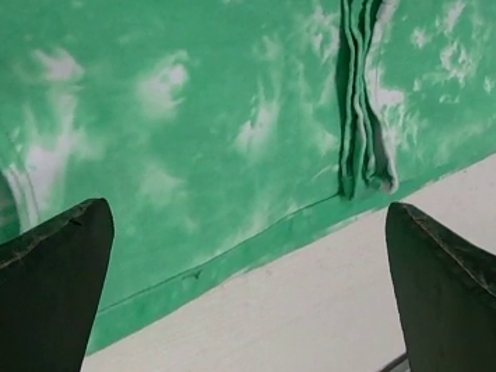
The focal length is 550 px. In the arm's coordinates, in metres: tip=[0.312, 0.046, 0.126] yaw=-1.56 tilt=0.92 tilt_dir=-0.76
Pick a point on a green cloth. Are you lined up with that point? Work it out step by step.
Green cloth: pixel (241, 28)
Spot straight below the gripper: (76, 140)
Error right in the picture ≈ 0.083 m
Error up in the picture ≈ 0.043 m
Picture right, in the arm's axes = (cos(yaw), sin(yaw)) = (cos(-1.56), sin(-1.56)) = (0.011, -1.000)
Picture up, in the arm's axes = (-sin(yaw), cos(yaw)) = (1.000, 0.011)
Move = error right × picture right + error up × picture up = 0.083 × (0.011, -1.000) + 0.043 × (1.000, 0.011) = (0.044, -0.083) m
Goal = tip + move = (0.312, 0.046) + (0.044, -0.083) = (0.356, -0.037) m
Distance to move = √(0.044² + (-0.083)²) = 0.094 m
Lined up (within 0.02 m)? 0.094 ≥ 0.02, so no
